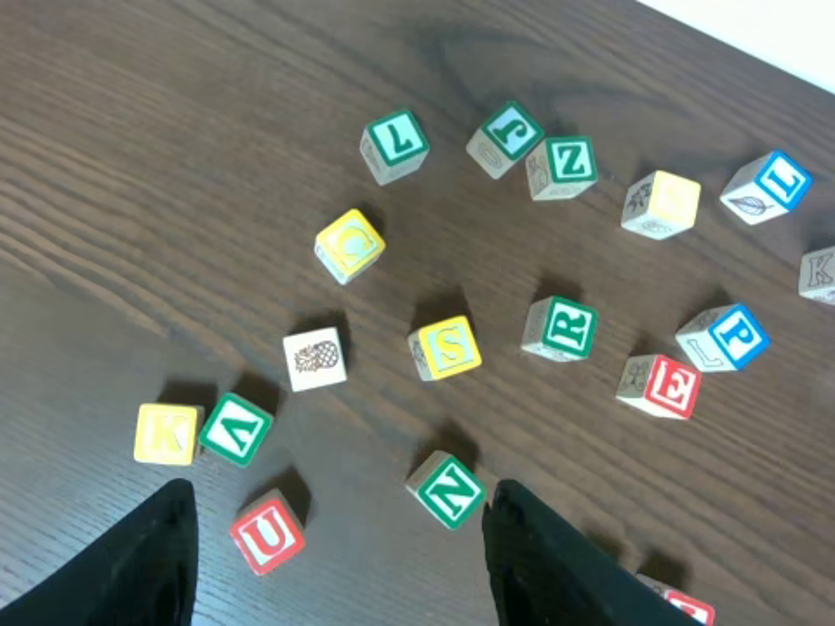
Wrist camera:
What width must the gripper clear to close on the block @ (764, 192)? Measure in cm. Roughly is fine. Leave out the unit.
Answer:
4
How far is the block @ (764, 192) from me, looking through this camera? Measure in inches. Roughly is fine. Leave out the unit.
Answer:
14
